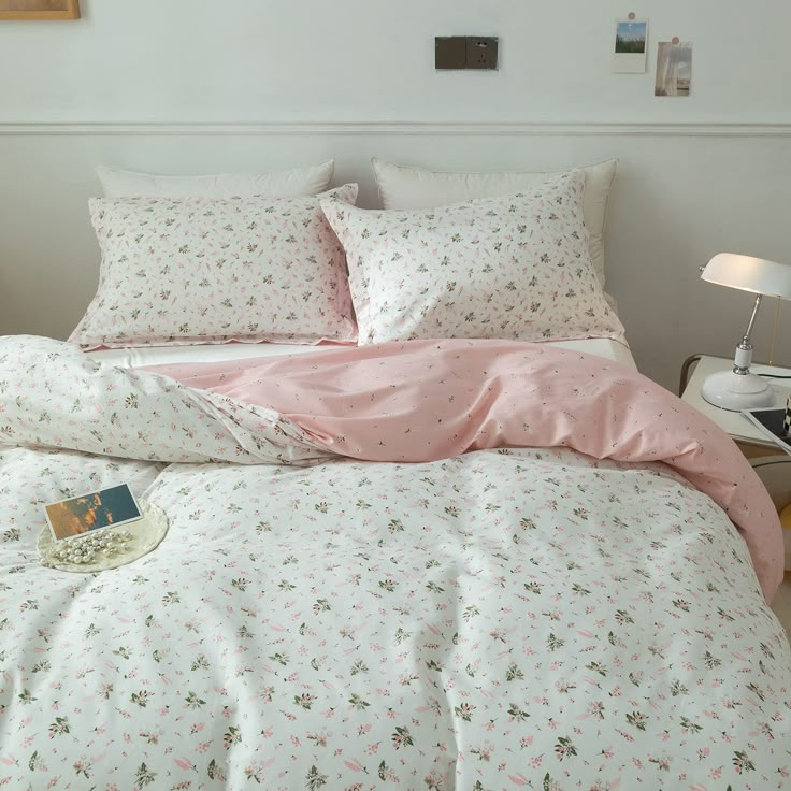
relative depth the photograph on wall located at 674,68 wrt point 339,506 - 0.99 metres.
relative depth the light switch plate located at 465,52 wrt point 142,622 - 1.32 metres.
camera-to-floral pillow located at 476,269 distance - 3.37 metres.
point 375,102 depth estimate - 3.78 metres.
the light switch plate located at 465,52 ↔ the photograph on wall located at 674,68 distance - 0.55 metres.
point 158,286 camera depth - 3.50 metres.
